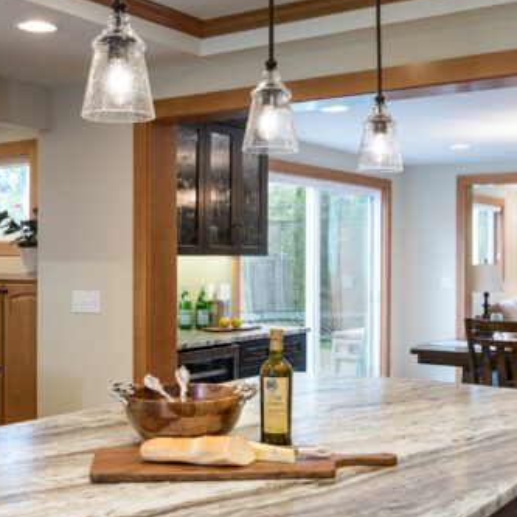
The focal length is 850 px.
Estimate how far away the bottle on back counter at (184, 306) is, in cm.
585.5
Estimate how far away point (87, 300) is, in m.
4.559
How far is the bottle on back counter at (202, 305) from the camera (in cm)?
585.9
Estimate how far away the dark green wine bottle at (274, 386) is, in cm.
192.6
